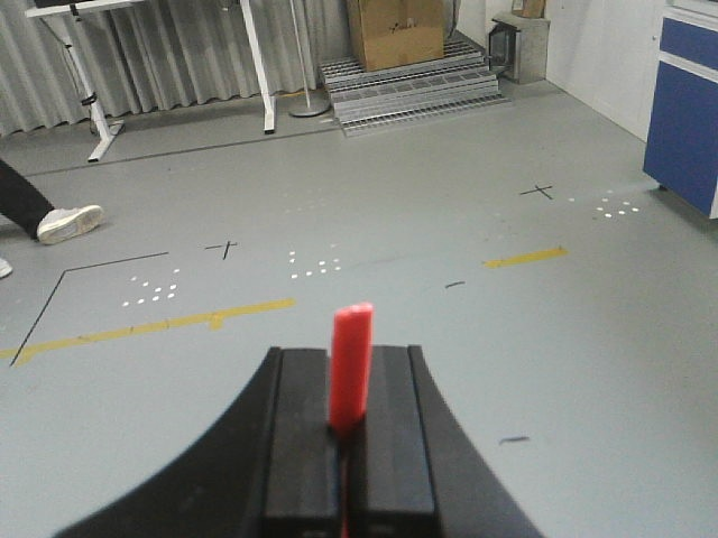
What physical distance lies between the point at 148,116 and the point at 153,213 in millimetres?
1517

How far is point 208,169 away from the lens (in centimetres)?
282.8

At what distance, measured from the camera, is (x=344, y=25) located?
369.1cm

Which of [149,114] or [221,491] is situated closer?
[221,491]

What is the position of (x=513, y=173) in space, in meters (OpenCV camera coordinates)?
(0.711, -0.306, 2.371)

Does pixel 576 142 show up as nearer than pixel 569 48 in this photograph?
Yes

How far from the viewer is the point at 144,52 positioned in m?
3.492

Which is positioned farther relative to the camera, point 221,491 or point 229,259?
point 229,259

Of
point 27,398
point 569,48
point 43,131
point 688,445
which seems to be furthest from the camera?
point 43,131

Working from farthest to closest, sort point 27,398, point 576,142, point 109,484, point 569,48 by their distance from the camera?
point 569,48
point 576,142
point 27,398
point 109,484

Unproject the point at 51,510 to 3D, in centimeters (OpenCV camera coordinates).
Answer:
(-67.1, 60.5, 126.3)

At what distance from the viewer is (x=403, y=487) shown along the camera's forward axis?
82mm

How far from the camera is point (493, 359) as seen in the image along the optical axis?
1.474 m

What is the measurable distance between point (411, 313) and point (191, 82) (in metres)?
2.638

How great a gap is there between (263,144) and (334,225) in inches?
41.86

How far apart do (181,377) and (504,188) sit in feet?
4.728

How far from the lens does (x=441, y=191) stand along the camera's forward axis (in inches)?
91.07

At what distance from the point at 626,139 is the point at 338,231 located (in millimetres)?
1400

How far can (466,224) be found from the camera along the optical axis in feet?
6.788

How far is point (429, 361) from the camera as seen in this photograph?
150.2cm

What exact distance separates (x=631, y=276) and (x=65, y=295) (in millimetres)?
1909

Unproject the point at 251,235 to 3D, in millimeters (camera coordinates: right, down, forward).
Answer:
(-378, -35, 2202)

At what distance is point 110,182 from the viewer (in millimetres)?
2862
